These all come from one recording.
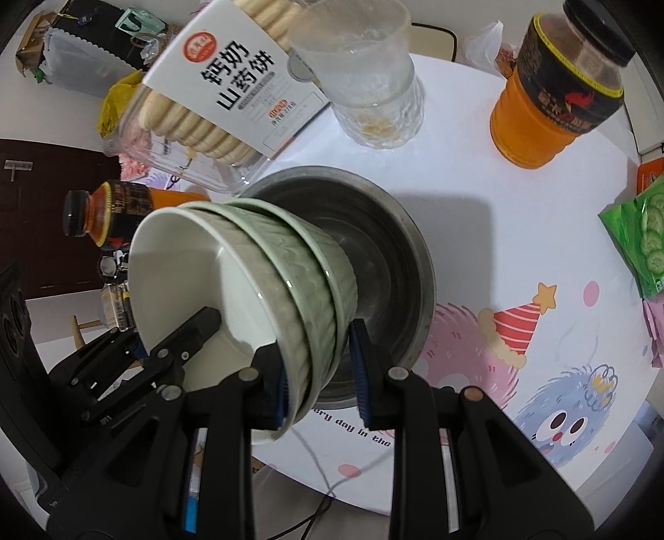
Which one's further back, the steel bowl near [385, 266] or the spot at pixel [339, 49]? steel bowl near [385, 266]
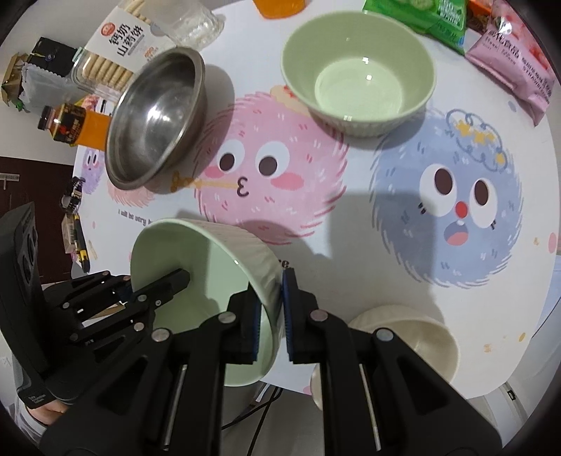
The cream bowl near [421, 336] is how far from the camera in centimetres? 14.2
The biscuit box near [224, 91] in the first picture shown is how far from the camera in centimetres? 15.5
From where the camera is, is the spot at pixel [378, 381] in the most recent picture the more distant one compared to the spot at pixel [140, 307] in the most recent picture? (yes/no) No.
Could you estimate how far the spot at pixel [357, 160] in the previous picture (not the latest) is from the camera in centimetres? 21.4
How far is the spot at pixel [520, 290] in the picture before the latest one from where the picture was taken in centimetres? 16.7
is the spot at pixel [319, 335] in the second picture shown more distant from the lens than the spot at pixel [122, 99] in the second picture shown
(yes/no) No.
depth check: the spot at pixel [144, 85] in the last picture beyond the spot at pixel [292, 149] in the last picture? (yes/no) Yes.
